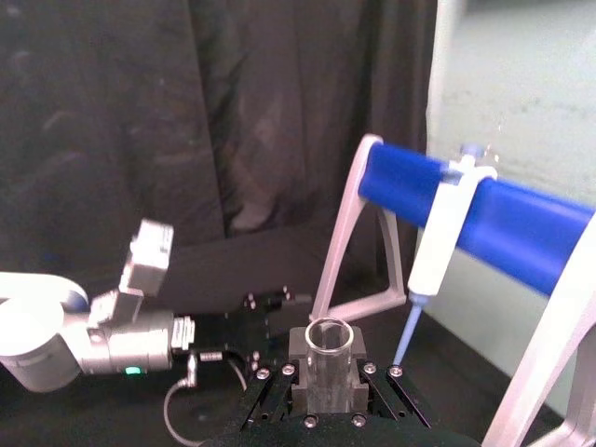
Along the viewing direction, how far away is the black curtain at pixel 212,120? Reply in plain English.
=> 700 mm.
